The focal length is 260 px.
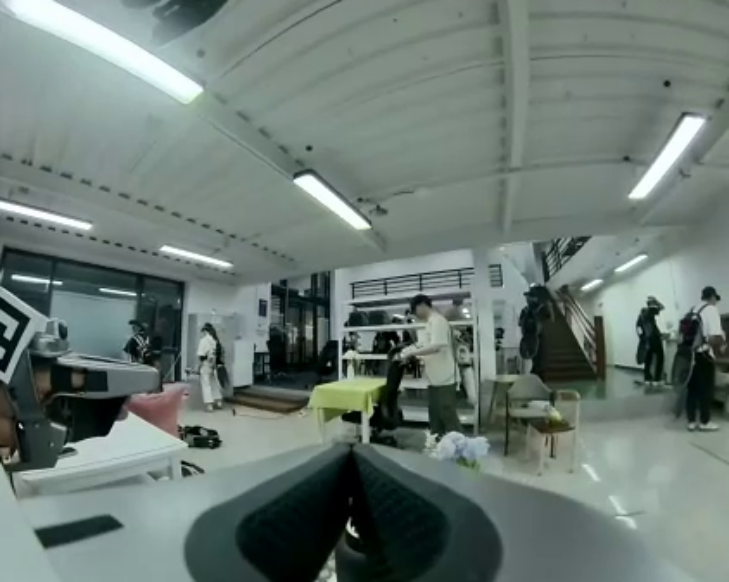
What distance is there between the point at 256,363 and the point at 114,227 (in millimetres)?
3581

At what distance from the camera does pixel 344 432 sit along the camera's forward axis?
305.1 centimetres

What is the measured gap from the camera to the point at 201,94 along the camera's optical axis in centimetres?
138.2

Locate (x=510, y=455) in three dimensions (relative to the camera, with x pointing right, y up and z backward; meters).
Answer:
(1.461, -1.578, -2.090)

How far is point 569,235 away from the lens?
125.14 inches

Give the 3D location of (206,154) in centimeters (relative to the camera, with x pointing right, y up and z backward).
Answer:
(-141.2, 127.3, -202.6)

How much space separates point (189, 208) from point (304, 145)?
182.4cm

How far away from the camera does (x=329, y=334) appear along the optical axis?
18.063 ft

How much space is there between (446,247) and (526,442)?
9.459 ft

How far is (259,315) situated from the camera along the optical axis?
538.4 centimetres

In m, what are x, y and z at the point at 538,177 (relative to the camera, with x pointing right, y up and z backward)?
(1.875, 1.263, -2.467)

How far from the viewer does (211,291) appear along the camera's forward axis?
4863 millimetres

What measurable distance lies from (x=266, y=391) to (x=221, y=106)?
185.32 inches

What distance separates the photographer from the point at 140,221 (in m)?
2.638

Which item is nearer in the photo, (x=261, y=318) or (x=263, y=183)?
(x=263, y=183)

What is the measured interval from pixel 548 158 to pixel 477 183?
2.610 ft

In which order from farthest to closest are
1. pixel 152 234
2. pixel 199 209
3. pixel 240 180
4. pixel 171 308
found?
pixel 171 308
pixel 152 234
pixel 199 209
pixel 240 180

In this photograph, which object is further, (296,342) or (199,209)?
(296,342)

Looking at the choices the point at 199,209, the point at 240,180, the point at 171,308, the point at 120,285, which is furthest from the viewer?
the point at 171,308

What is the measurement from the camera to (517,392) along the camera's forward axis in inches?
96.09

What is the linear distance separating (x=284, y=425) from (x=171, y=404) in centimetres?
204.1

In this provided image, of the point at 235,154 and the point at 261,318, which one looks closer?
the point at 235,154

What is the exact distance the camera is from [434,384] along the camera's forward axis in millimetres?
2355
